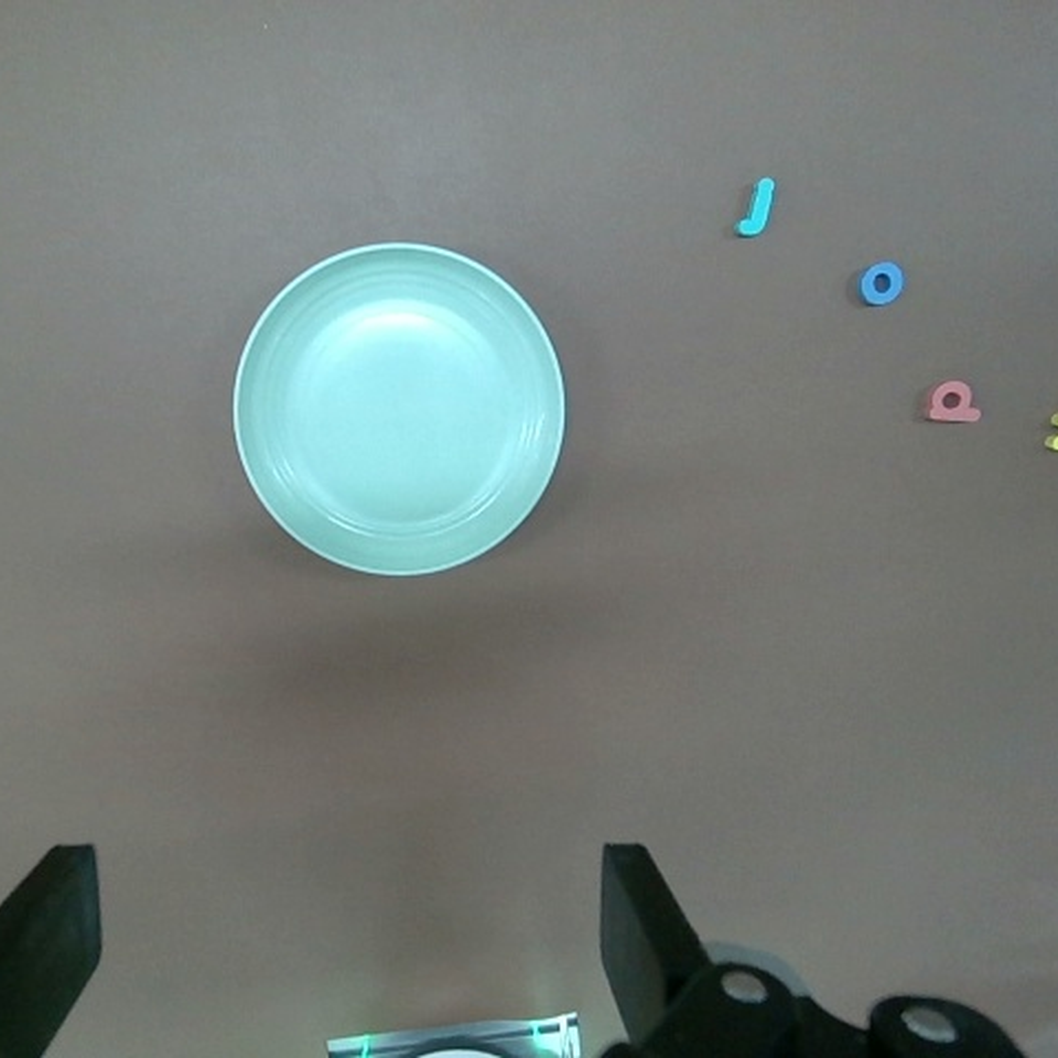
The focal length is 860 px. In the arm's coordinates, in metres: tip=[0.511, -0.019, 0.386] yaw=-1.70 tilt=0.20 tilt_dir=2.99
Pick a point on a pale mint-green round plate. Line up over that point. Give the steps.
Pale mint-green round plate: at (395, 397)
Where the gripper would land: (390, 465)
Gap right in the picture ≈ 0.004 m
Gap up in the picture ≈ 0.042 m
Picture right, in the arm's axes = (cos(yaw), sin(yaw)) = (cos(-1.70), sin(-1.70)) = (-0.129, -0.992)
Picture up, in the arm's axes = (-sin(yaw), cos(yaw)) = (0.992, -0.129)
Move = gap right · picture right + gap up · picture up = 0.004 · (-0.129, -0.992) + 0.042 · (0.992, -0.129) = (0.041, -0.009) m
Goal = tip + move = (0.511, -0.019) + (0.041, -0.009) = (0.552, -0.028) m
Length of the move = √(0.041² + (-0.009)²) = 0.042 m
Lined up before the move (within 0.02 m)? 0.042 ≥ 0.02, so no
